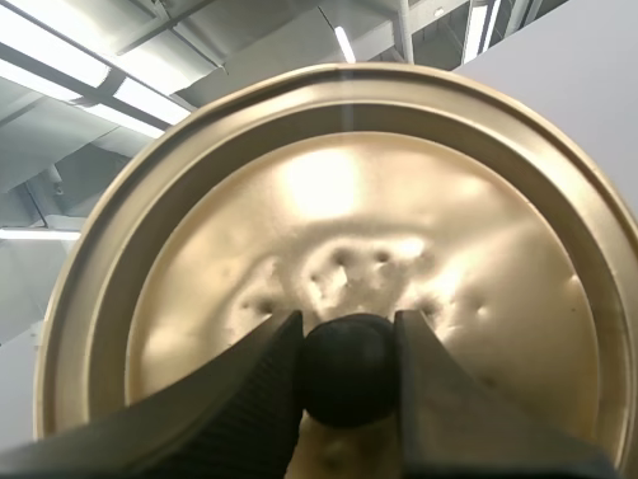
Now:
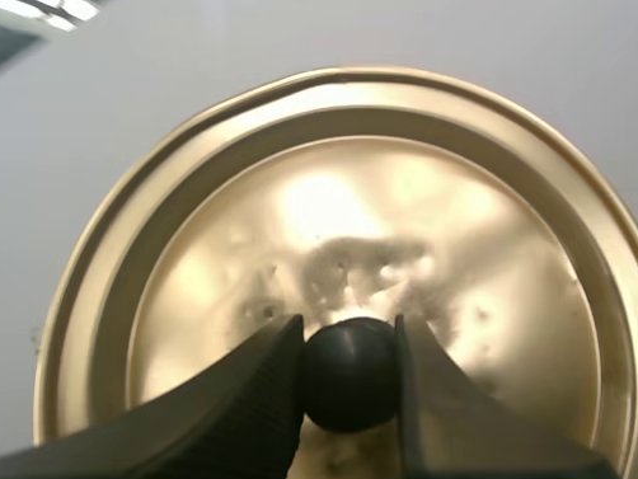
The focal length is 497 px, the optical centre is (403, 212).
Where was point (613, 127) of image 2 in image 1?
out of view
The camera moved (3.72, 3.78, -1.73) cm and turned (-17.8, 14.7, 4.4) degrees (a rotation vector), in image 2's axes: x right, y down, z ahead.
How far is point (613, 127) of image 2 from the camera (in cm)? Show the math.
Same point in image 1: out of view, so can't triangulate
Estimated depth ~ 46.7 cm
